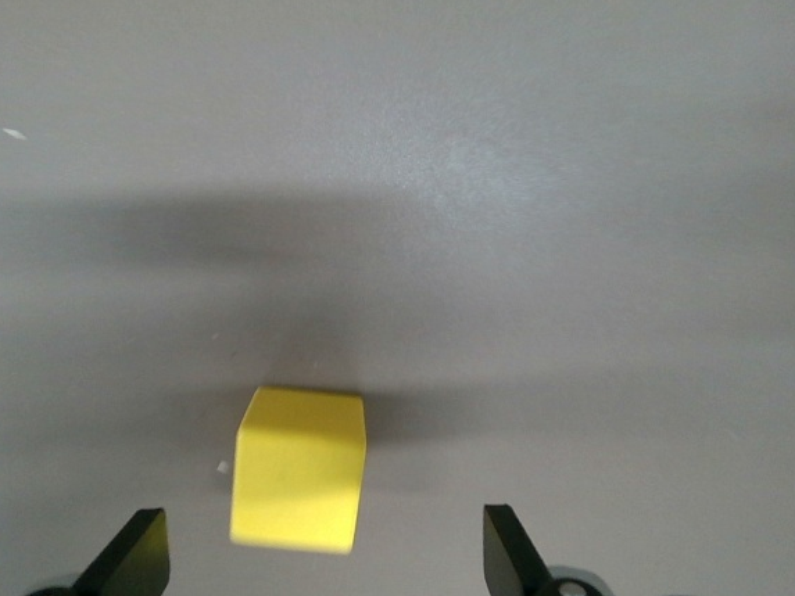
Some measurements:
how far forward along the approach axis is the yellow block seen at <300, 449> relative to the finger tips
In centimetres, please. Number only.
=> 4.7
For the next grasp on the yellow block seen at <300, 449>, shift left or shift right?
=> left
